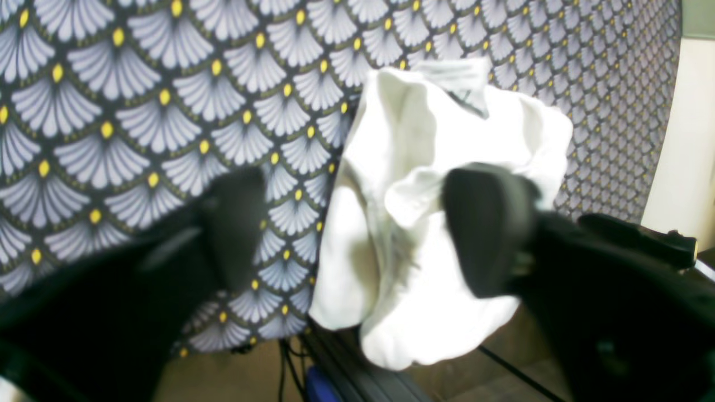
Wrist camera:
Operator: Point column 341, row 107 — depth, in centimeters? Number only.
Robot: 19.6
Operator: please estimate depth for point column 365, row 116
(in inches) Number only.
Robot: 7.0
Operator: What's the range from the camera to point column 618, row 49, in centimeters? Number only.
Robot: 36.8
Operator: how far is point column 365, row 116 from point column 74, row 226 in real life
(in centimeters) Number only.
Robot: 15.2
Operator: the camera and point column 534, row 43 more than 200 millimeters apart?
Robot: yep
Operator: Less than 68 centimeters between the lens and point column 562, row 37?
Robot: yep
